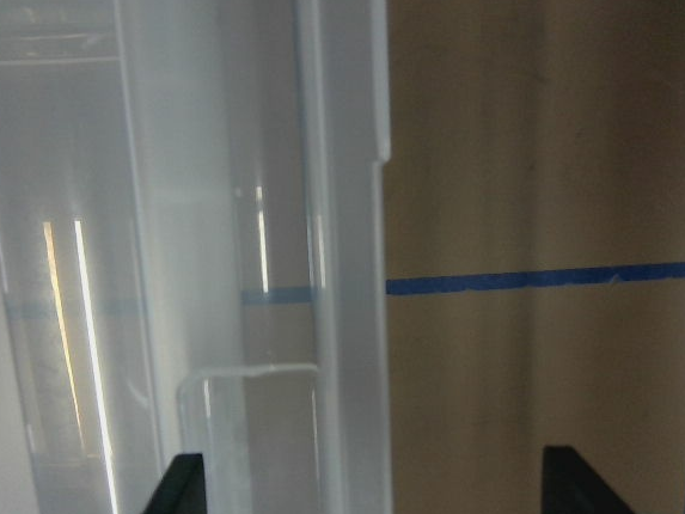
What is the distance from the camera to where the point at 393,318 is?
1.054 ft

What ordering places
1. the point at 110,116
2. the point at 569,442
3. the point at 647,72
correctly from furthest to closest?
1. the point at 569,442
2. the point at 647,72
3. the point at 110,116

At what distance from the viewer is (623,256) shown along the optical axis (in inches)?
12.77

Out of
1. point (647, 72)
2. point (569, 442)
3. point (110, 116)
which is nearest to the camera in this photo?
point (110, 116)

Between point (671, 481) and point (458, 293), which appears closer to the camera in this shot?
point (458, 293)

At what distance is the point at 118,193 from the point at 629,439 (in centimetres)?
33.4

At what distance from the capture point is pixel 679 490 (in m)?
0.353

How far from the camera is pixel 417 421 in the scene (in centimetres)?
33.3

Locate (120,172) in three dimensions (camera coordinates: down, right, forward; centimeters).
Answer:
(-4.5, -11.8, 29.2)

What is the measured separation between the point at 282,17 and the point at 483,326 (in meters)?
0.204

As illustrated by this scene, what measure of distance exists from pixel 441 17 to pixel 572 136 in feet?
0.318

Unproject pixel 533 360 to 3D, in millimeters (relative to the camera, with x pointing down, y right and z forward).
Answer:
(61, 113, 331)

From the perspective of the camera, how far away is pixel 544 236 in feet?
1.048

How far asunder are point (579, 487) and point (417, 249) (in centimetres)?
19.9

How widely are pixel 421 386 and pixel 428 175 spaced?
0.406 ft

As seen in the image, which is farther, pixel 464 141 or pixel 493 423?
pixel 493 423

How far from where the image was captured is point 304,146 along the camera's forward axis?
301 millimetres

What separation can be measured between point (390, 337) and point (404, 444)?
0.222 feet

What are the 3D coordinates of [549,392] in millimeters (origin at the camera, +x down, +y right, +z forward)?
(82, 124, 335)

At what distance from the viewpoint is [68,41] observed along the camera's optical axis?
28.0 cm

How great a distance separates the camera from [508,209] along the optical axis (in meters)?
0.315

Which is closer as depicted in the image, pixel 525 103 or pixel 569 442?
pixel 525 103

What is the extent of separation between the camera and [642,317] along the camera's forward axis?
1.088 ft
